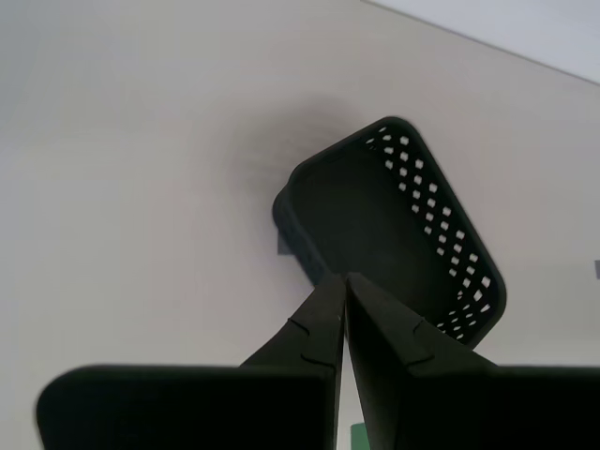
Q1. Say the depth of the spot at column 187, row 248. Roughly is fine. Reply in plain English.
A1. The range from the camera to the spot at column 187, row 248 is 0.27 m.

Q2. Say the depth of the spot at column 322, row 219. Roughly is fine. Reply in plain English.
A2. The range from the camera to the spot at column 322, row 219 is 0.31 m.

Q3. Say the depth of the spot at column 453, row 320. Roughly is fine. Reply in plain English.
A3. The range from the camera to the spot at column 453, row 320 is 0.33 m.

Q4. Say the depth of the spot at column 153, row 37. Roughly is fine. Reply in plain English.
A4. The range from the camera to the spot at column 153, row 37 is 0.28 m.

